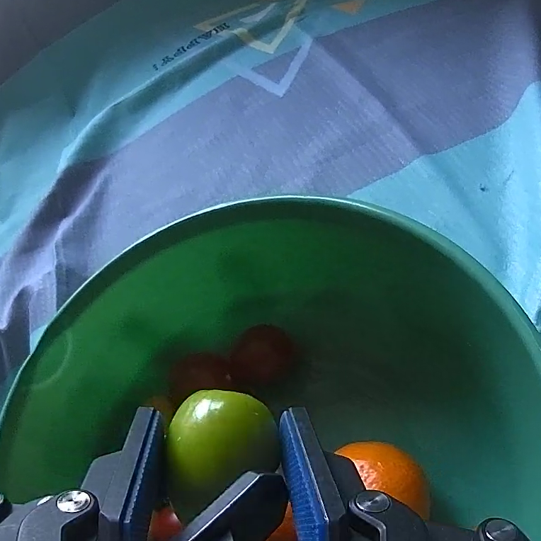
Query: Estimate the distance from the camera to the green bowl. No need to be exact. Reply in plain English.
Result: Relative to the camera, the green bowl sits at a depth of 16 centimeters.
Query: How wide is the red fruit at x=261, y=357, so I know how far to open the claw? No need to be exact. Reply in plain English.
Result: The estimated width of the red fruit at x=261, y=357 is 3 centimeters.
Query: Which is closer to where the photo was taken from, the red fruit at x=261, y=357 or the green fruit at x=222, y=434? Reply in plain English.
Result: For the red fruit at x=261, y=357 versus the green fruit at x=222, y=434, closer to the camera is the green fruit.
